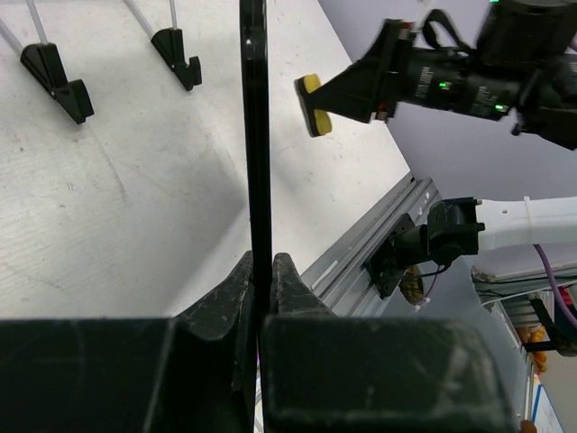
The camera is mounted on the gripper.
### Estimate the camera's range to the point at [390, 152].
753 mm

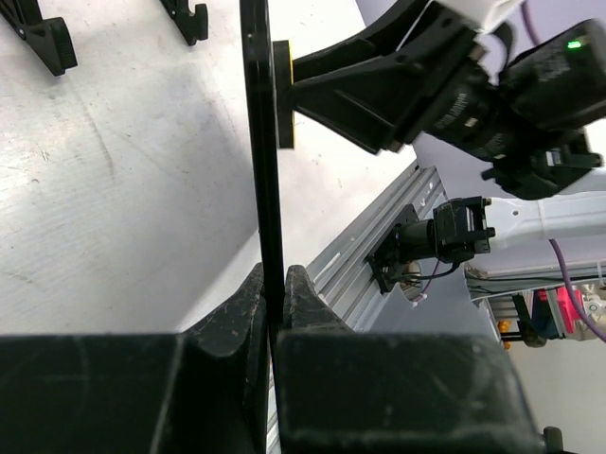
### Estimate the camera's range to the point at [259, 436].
91 mm

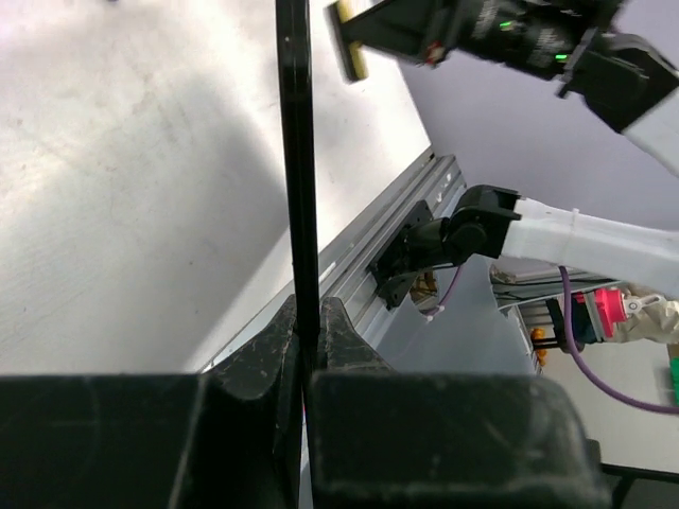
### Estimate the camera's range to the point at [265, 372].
81 mm

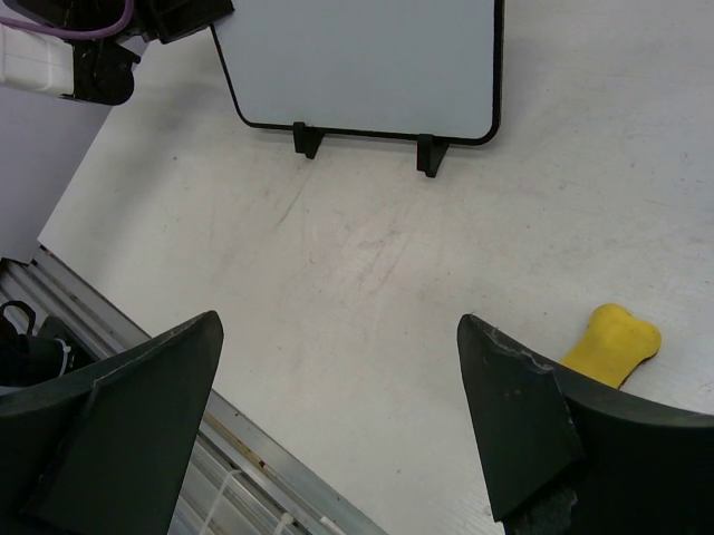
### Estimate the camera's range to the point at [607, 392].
82 mm

